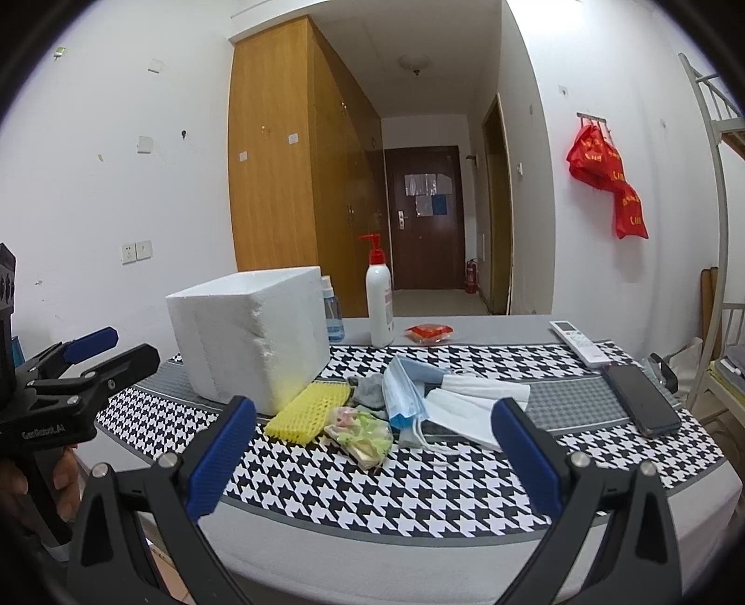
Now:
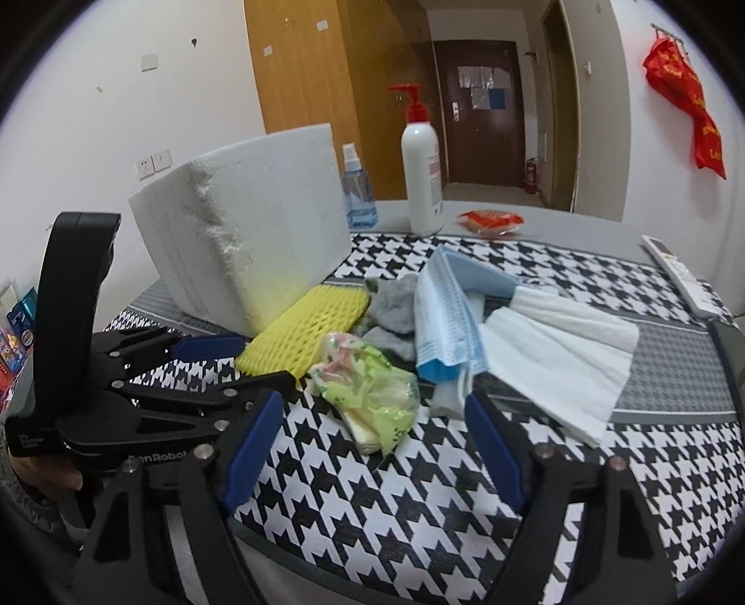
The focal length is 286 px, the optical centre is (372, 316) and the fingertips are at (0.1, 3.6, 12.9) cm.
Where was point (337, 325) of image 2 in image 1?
[335, 404]
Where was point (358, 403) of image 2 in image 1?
[361, 438]
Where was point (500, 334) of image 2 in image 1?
[435, 403]
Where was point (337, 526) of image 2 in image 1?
[357, 506]
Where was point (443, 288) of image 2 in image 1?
[399, 379]
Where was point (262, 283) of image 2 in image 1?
[283, 377]
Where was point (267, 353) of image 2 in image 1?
[293, 421]
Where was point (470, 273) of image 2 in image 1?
[415, 370]
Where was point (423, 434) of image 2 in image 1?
[396, 456]
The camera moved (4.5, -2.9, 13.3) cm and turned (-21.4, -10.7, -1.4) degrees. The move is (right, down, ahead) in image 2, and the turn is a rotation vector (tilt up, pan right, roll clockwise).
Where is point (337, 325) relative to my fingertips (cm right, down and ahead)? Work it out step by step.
Same point in image 1: (335, 404)
Lens distortion: small
Without the rotation = (335, 404) rotated by (21.4, 10.7, 1.4) degrees = (389, 294)
Shift in x = 389 − 337 = 52 px
Pixels from centre = 389 − 372 = 17 px
Depth = (focal length × move right − pixels from centre × move ahead) / shift = (286 × 4.5 − 17 × 13.3) / 52 = (1287 − 226.1) / 52 = 1060.9 / 52 = 20.4 cm
Right of the camera = (x − centre x) × depth / focal length = (337 − 372) × 20.4 / 286 = -2.5 cm
Down from the camera = (y − centre y) × depth / focal length = (325 − 316) × 20.4 / 286 = 0.6 cm
From the fingertips = (right, down, depth) − fingertips = (-2.5, 0.6, 20.4) − (0.1, 3.6, 12.9) = (-2.6, -3.0, 7.5) cm
Between the fingers? no
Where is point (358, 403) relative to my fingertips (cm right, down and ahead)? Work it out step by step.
Same point in image 1: (361, 438)
Lens distortion: too large to triangulate
Depth by eye ≈ 14.1 cm
Right of the camera = (x − centre x) × depth / focal length = (358 − 372) × 14.1 / 286 = -0.7 cm
Down from the camera = (y − centre y) × depth / focal length = (403 − 316) × 14.1 / 286 = 4.3 cm
From the fingertips = (right, down, depth) − fingertips = (-0.7, 4.3, 14.1) − (0.1, 3.6, 12.9) = (-0.8, 0.7, 1.2) cm
Between the fingers? maybe
